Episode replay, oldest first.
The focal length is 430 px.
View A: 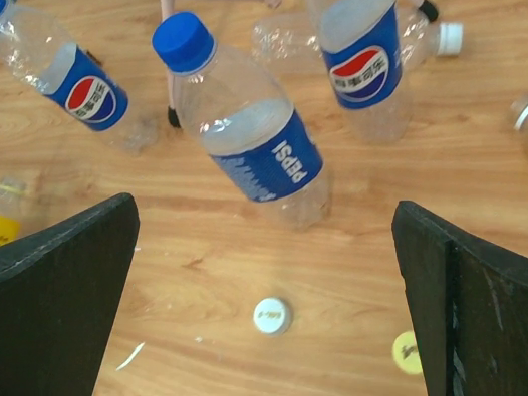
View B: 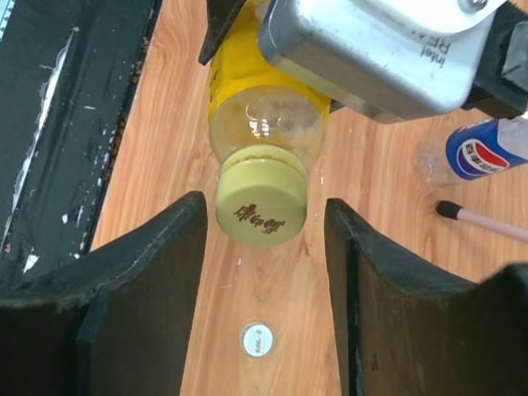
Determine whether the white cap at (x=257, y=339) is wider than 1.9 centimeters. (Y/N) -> Y
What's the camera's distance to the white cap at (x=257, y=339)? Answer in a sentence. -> The white cap at (x=257, y=339) sits 40.6 centimeters from the camera.
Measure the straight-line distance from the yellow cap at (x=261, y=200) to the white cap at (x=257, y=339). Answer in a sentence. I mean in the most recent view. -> The yellow cap at (x=261, y=200) and the white cap at (x=257, y=339) sit about 31.3 centimeters from each other.
